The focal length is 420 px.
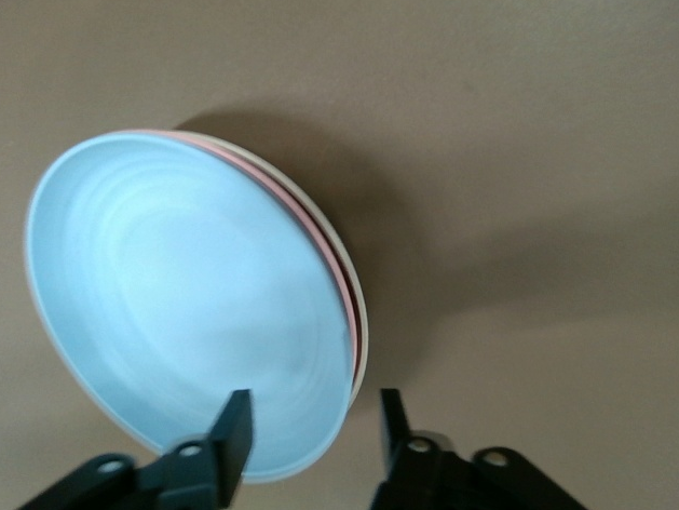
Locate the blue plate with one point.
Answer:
(190, 310)

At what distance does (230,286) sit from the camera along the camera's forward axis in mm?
232

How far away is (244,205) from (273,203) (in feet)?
0.066

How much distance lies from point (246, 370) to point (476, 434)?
0.137 meters

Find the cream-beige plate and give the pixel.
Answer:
[361,310]

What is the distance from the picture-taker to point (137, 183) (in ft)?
0.713

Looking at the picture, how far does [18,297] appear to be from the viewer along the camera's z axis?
32.4 centimetres

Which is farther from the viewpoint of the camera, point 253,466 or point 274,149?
point 253,466

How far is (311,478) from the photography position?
0.909ft

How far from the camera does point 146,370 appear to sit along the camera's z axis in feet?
0.891

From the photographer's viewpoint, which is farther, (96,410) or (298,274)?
(96,410)

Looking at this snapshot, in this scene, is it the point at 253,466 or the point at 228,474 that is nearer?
the point at 228,474

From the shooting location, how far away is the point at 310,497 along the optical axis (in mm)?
283

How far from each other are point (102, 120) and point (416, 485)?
25.0cm

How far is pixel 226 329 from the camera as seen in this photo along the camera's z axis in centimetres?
24.5

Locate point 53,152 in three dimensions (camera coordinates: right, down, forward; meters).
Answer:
(-0.180, -0.064, 0.263)

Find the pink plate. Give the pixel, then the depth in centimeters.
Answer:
[309,229], 18.9 centimeters

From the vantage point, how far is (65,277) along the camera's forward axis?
25.2 cm

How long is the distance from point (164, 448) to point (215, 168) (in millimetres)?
177

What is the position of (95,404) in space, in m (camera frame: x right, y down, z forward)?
(-0.197, 0.121, 0.334)
